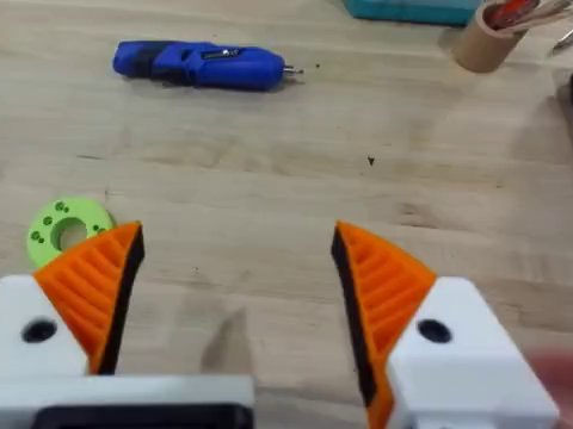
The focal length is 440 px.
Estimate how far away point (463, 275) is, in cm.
46.3
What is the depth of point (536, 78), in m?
0.498
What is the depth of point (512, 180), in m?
0.479
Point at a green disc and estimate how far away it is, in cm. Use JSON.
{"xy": [69, 210], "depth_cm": 45.8}
